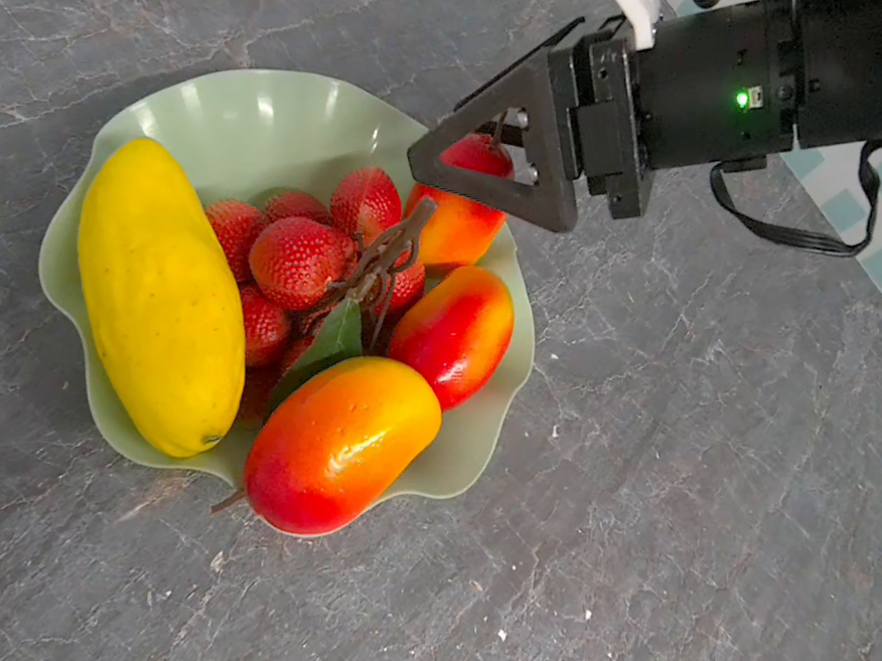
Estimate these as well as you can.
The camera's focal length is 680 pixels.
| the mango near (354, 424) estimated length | 76 mm |
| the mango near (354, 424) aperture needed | 49 mm |
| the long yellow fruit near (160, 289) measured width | 54 mm |
